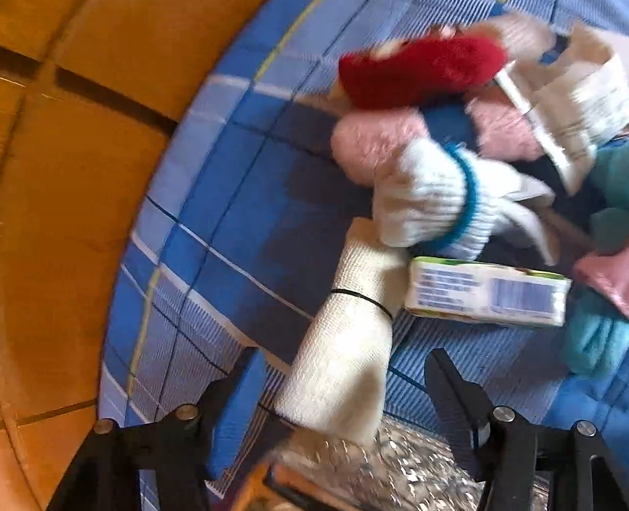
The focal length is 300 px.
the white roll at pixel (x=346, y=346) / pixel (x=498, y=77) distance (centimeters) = 15.8
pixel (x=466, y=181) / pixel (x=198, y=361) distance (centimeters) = 22.4
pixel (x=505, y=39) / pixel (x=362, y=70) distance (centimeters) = 9.8
